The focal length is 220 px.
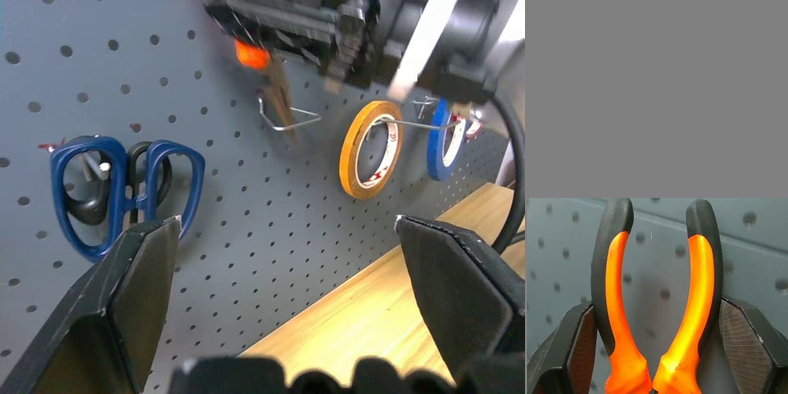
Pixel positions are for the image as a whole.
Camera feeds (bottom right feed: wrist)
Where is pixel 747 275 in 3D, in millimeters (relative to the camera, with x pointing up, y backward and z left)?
(10, -104, -41)

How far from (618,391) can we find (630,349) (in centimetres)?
1.7

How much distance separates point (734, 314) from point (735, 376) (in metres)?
0.023

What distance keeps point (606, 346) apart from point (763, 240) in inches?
3.22

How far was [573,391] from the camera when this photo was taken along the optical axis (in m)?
0.063

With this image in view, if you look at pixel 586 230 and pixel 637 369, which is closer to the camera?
pixel 637 369

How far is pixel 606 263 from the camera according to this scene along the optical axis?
8.2 centimetres

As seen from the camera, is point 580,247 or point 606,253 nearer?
point 606,253

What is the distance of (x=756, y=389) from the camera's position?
2.84 inches

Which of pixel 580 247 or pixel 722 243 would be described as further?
pixel 580 247

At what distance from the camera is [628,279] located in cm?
12.4

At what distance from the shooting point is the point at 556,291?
141 mm

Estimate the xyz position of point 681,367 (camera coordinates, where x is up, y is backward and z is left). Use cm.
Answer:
(-2.7, -8.7, -0.9)

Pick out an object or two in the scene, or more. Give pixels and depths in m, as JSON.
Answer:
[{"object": "pliers", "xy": [693, 303], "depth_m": 0.090}]

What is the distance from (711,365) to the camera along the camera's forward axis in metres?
0.108

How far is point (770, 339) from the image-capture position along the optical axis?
0.231ft

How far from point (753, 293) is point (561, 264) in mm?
112

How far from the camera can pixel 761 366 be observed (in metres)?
0.069
